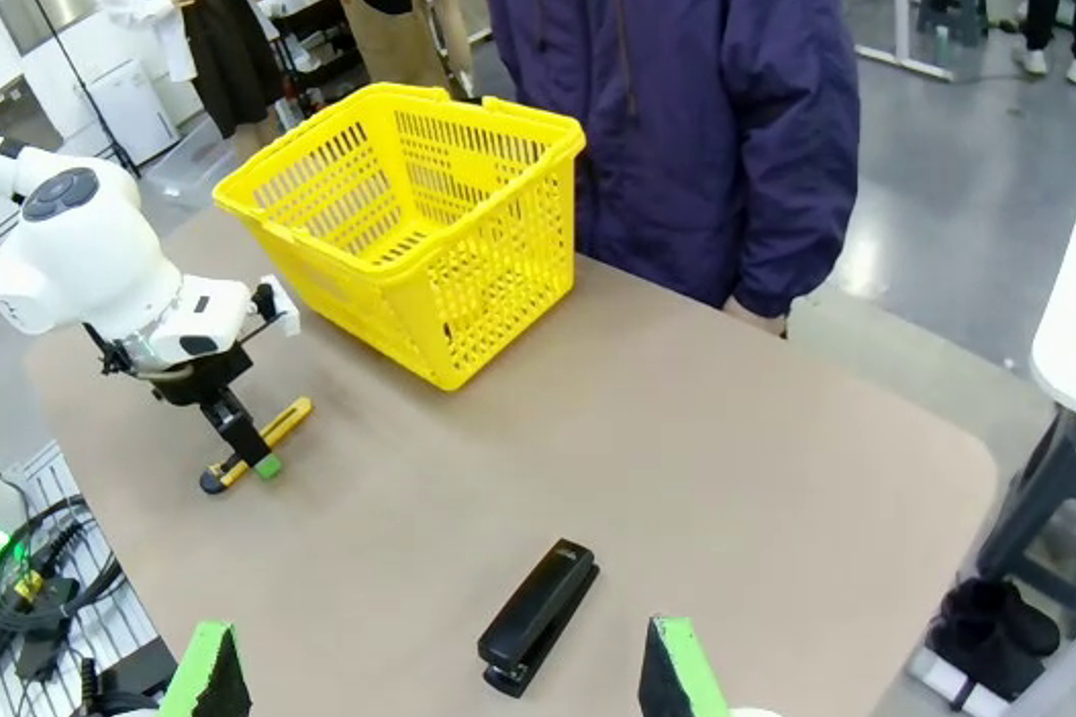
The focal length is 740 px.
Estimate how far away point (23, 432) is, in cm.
251.7
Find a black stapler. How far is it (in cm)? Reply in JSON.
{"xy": [529, 622], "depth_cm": 50.0}
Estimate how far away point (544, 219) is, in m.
0.66
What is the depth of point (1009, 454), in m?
1.37
